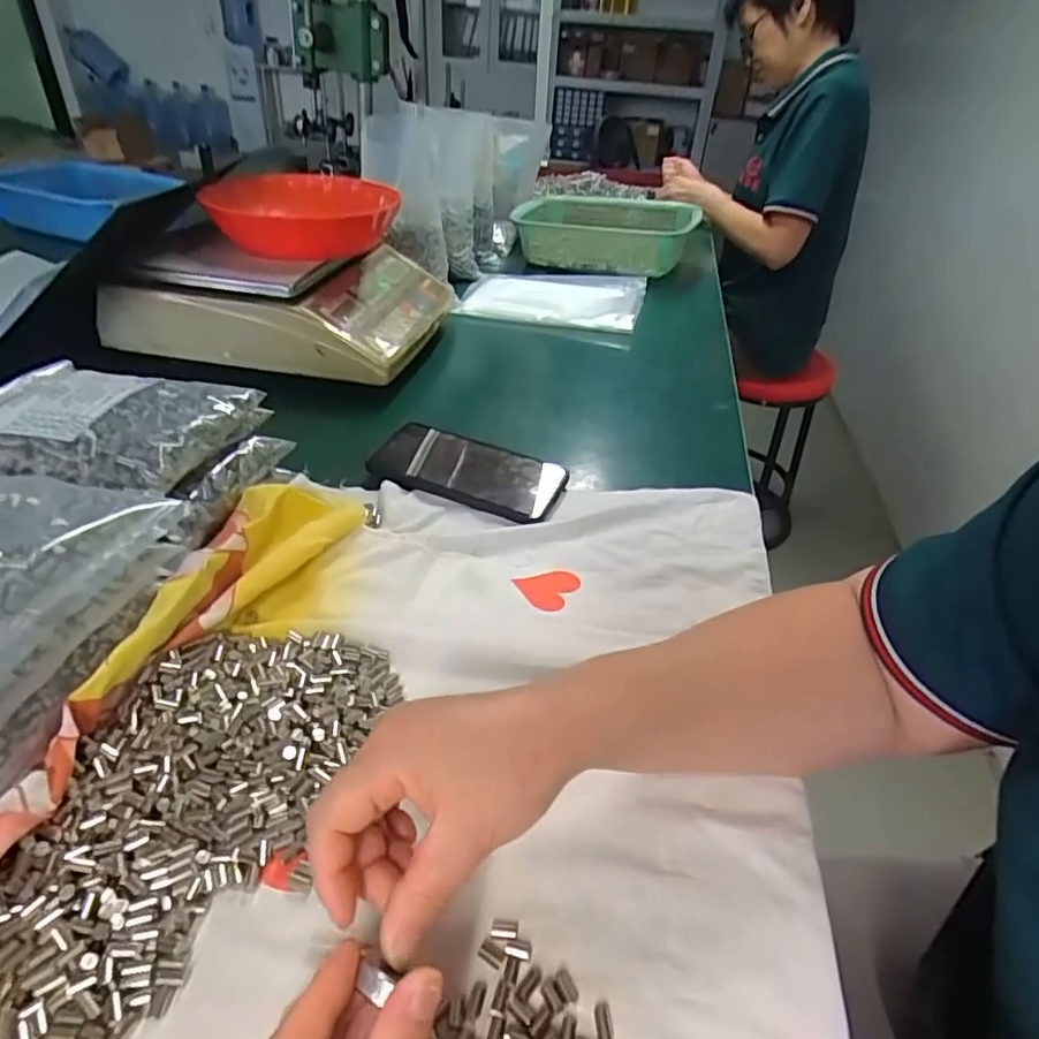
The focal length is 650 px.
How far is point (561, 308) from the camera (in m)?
0.925
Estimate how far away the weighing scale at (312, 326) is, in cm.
77.9
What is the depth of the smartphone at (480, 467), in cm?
55.8
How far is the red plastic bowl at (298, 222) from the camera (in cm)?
73.5
